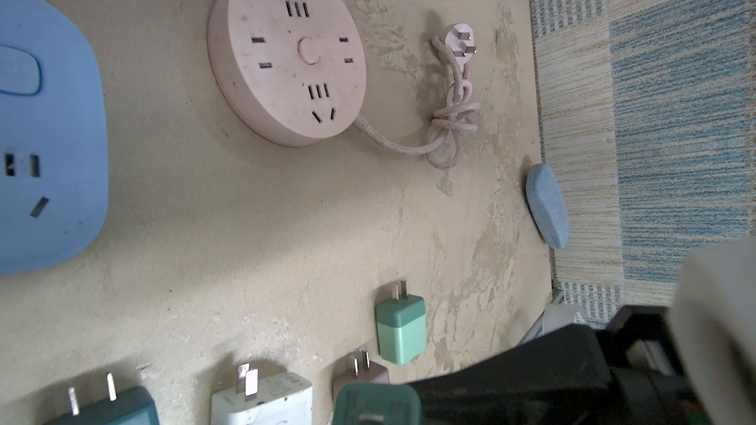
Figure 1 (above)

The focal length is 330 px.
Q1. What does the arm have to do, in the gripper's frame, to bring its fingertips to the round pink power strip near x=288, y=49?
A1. Left by 2.0 inches, then up by 3.4 inches, then forward by 6.0 inches.

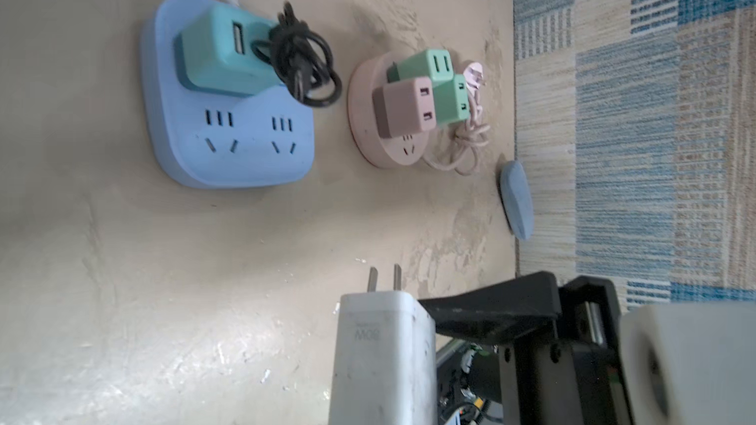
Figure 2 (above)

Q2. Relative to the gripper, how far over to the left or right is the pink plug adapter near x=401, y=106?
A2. Right by 1.0 inches.

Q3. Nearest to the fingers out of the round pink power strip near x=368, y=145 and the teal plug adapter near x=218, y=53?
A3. The teal plug adapter.

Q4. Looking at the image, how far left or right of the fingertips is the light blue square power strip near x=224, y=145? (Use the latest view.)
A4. Left by 3.5 inches.

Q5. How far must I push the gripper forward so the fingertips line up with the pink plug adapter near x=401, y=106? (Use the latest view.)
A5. Approx. 10.3 inches.

